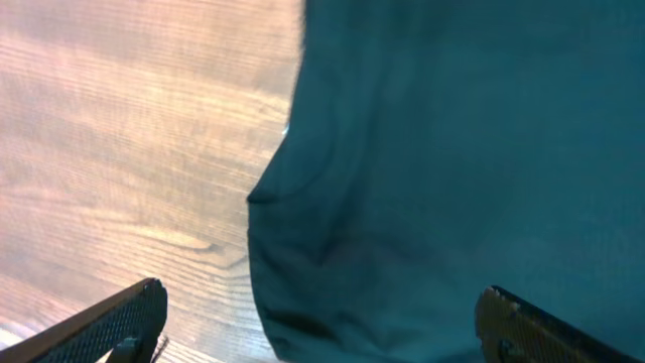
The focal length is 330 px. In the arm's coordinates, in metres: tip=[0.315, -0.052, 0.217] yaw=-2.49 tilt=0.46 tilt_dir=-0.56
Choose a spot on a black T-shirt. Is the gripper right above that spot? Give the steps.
Black T-shirt: pixel (450, 185)
Where the gripper would land: (362, 212)
Offset right in the picture ~ 0.078 m
Offset up in the picture ~ 0.027 m
Picture right, in the arm's axes = (cos(yaw), sin(yaw)) = (cos(-2.49), sin(-2.49)) = (-0.795, -0.606)
Picture up, in the arm's axes = (-sin(yaw), cos(yaw)) = (0.606, -0.795)
Move = offset right * picture right + offset up * picture up = 0.078 * (-0.795, -0.606) + 0.027 * (0.606, -0.795) = (-0.046, -0.069) m
Target = tip + move = (0.315, -0.052) + (-0.046, -0.069) = (0.269, -0.121) m
Distance to move = sqrt((-0.046)**2 + (-0.069)**2) = 0.083 m
Lined up (within 0.02 m)? 0.083 >= 0.02, so no
